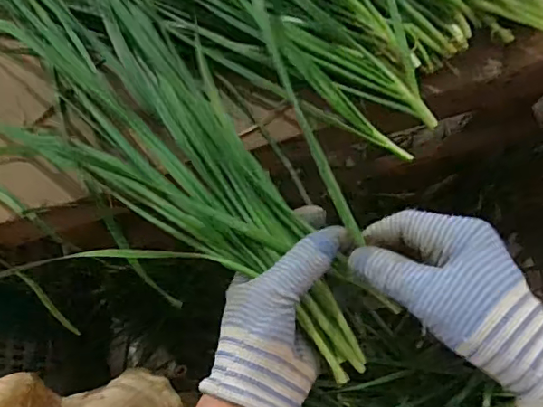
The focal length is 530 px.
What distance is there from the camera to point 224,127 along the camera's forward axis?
1.263ft

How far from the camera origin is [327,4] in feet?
1.370

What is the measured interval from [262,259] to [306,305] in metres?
0.041

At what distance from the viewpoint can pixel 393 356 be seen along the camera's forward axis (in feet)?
1.997

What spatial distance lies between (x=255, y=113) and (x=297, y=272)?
160mm

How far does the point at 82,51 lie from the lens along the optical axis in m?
0.429

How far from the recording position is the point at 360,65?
404mm

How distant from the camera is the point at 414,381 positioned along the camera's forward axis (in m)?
0.593

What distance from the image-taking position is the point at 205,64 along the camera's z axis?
1.390ft

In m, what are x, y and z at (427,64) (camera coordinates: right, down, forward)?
(0.118, -0.103, 0.417)

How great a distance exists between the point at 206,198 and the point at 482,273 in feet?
0.596

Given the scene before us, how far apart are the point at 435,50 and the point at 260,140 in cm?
14.8

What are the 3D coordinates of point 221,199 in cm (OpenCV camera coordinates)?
(-3.4, -0.1, 36.3)

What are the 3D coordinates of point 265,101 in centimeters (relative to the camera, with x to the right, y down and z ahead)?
(-0.5, -7.9, 43.6)

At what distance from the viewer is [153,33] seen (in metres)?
0.421

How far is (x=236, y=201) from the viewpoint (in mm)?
363
